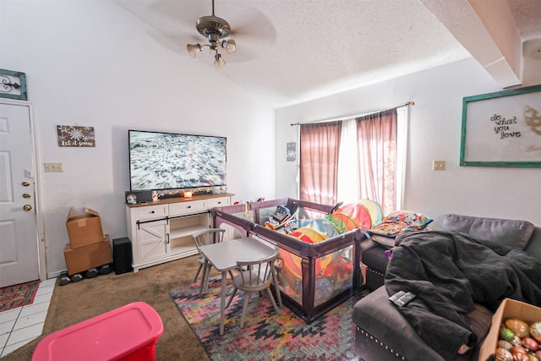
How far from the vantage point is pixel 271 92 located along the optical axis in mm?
3920

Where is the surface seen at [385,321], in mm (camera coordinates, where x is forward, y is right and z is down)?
(1308, 662, 809)

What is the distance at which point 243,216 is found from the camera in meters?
3.20

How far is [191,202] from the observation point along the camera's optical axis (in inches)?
126

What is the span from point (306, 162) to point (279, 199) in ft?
2.60

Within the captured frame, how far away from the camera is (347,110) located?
10.9 feet

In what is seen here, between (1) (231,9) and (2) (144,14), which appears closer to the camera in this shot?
(1) (231,9)

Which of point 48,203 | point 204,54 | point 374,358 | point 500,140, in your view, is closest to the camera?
point 374,358

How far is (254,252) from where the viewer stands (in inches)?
76.7

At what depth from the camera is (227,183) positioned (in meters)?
4.01

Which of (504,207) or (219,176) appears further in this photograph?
(219,176)

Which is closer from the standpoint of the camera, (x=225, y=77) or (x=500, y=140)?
(x=500, y=140)

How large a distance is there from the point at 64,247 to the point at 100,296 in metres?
0.92

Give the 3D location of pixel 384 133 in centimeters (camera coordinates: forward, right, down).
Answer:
(283, 141, -59)

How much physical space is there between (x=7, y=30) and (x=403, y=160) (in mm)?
4482

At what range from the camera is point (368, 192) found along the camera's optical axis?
305 cm

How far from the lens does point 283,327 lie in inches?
71.8

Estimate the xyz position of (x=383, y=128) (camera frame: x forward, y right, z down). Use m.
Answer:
(2.84, 1.41, -0.65)

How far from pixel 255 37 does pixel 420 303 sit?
2.99 m

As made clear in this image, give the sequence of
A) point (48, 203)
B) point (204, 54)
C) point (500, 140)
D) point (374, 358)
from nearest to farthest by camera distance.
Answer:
point (374, 358), point (500, 140), point (48, 203), point (204, 54)

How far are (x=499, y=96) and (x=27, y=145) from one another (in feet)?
15.5

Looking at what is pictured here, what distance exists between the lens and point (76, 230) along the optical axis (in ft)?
8.41

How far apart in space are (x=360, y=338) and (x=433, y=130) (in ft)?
7.34
